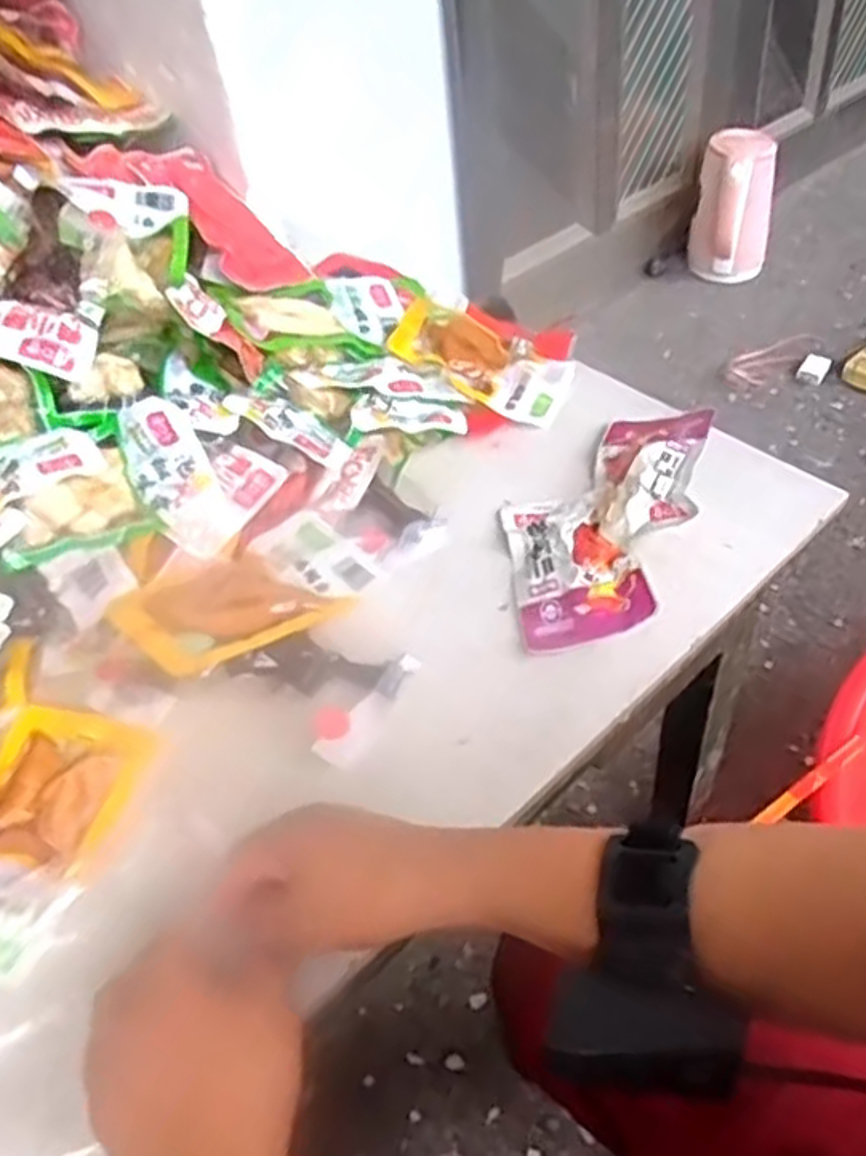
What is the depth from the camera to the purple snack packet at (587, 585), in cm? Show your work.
Edges: (540, 502), (566, 648)
Real span across the view: about 9.4 cm
Apparent span = sqrt((566 - 540)^2 + (648 - 502)^2) = 148 px
Focal length: about 940 px
Depth = focal length * real span / apparent span = 940 * 9.4 / 148 = 59.7 cm
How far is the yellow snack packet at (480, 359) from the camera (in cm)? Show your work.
Edges: (387, 343), (569, 389)
Real span across the view: about 14.8 cm
Apparent span = sqrt((569 - 387)^2 + (389 - 343)^2) = 188 px
Depth = focal length * real span / apparent span = 940 * 14.8 / 188 = 74.0 cm
